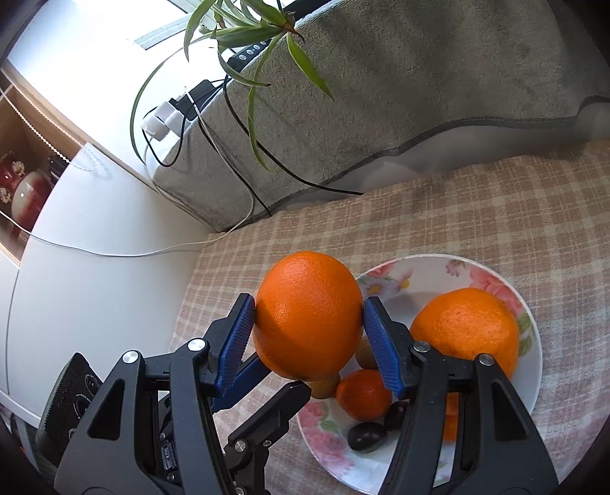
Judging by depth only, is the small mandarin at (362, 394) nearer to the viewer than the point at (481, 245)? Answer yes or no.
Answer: Yes
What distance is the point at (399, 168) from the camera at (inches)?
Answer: 9.9 inches
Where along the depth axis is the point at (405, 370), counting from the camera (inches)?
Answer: 2.6 inches
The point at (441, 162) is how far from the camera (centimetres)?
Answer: 22.0 centimetres
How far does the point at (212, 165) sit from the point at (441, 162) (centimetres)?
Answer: 31.0 centimetres
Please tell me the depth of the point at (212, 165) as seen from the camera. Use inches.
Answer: 12.7 inches
